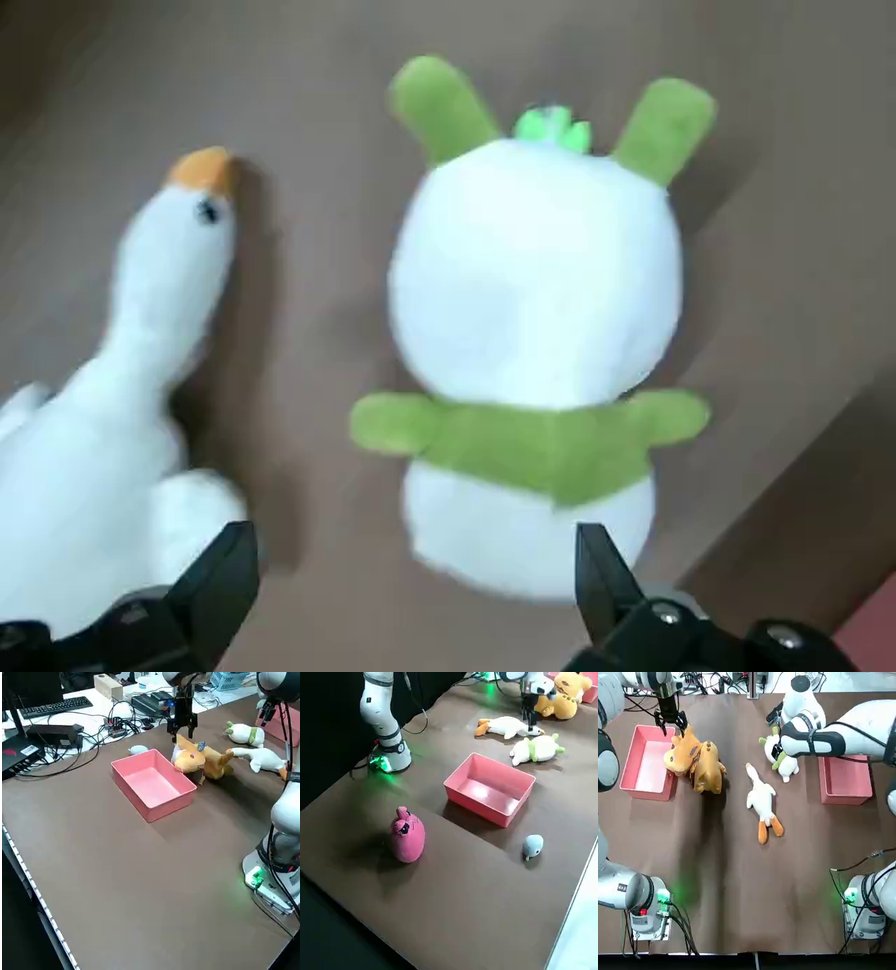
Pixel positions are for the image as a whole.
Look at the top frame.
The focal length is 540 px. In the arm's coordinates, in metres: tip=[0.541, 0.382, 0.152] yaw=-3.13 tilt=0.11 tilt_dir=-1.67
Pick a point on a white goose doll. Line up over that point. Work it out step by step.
White goose doll: pixel (120, 392)
Spot straight below the gripper: (428, 464)
Gap right in the image ≈ -0.138 m
Gap up in the image ≈ 0.032 m
Image right, in the arm's axes = (cos(yaw), sin(yaw)) = (cos(-3.13), sin(-3.13)) = (-1.000, -0.012)
Image up, in the arm's axes = (-sin(yaw), cos(yaw)) = (0.012, -1.000)
Move = gap right × image right + gap up × image up = -0.138 × (-1.000, -0.012) + 0.032 × (0.012, -1.000) = (0.138, -0.030) m
Goal = tip + move = (0.541, 0.382) + (0.138, -0.030) = (0.679, 0.352) m
Length of the move = √(0.138² + (-0.030)²) = 0.141 m
Lined up before moving (within 0.02 m)? 0.141 ≥ 0.02, so no
